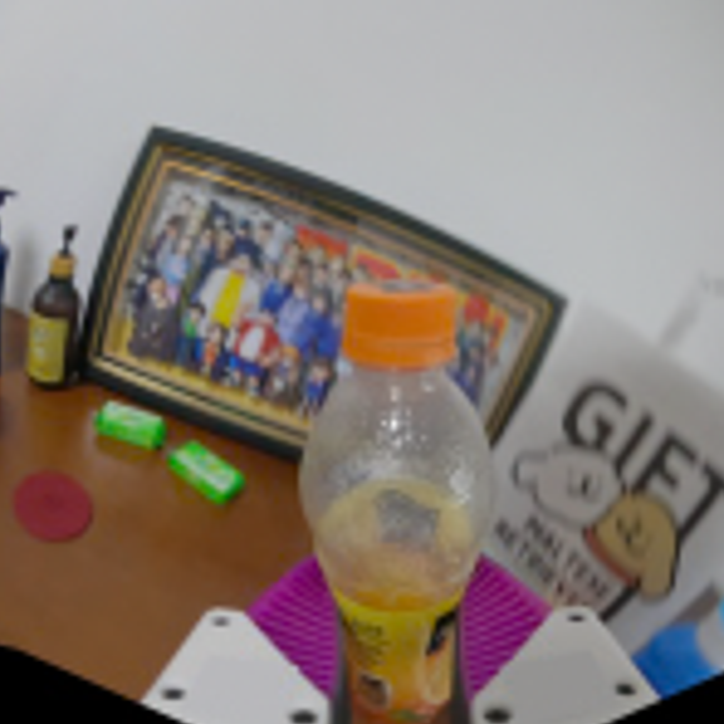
Say whether the framed group photograph at 266,291 sits closer to the lens than the point at 555,467 does.
Answer:
no
From this vantage point, how far off is the point at 623,315? I need it in mm. Digits only.
Answer:
623
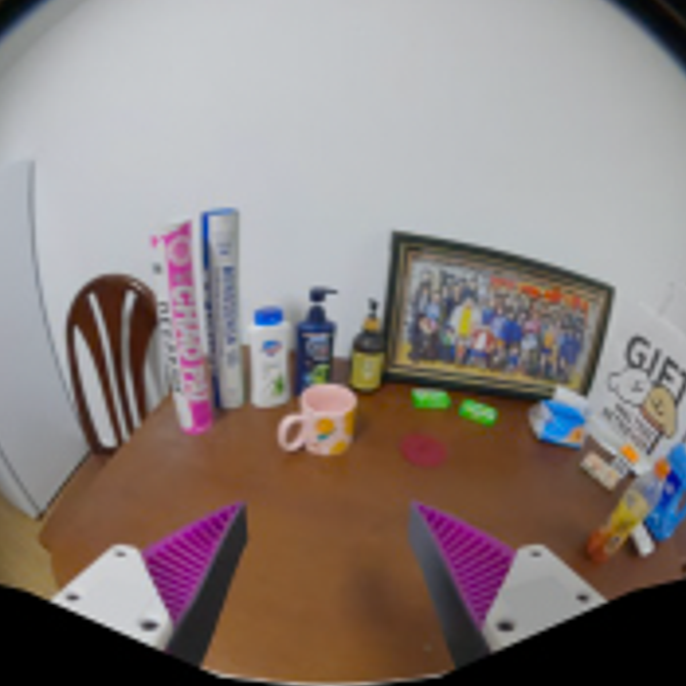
From this vantage point, how far off is the point at 315,284? I need it in mm. Digits only.
Answer:
872
